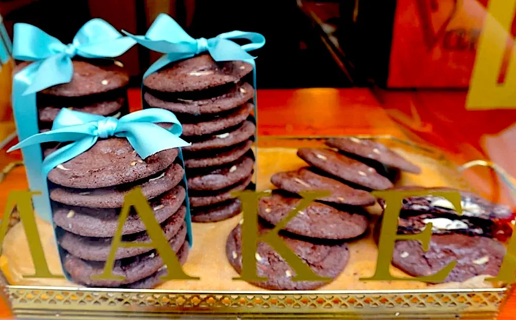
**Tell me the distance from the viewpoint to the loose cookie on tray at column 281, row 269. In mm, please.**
448 mm

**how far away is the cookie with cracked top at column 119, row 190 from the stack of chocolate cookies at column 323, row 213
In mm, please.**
154 mm

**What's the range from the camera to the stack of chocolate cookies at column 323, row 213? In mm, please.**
473 mm

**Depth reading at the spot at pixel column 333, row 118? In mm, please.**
638 mm

